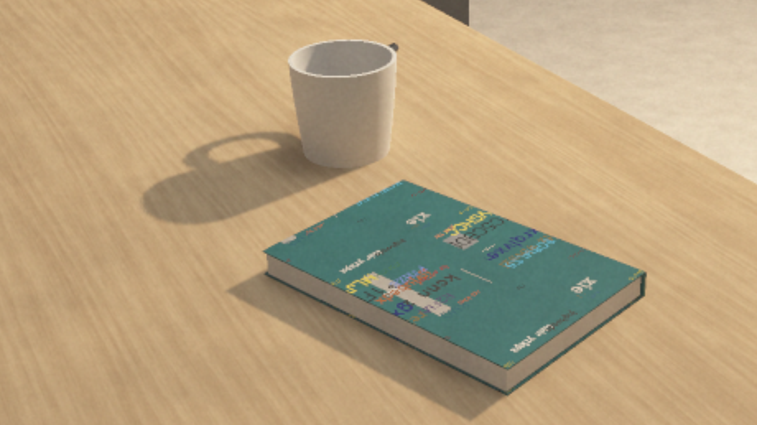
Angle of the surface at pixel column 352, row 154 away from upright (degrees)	7
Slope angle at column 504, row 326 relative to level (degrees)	0
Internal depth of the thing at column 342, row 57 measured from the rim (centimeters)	6.6
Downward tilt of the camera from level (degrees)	28
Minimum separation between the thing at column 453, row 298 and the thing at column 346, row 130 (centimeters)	6.3
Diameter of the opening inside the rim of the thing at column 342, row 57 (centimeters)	7.3
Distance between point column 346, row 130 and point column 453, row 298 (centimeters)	21.8
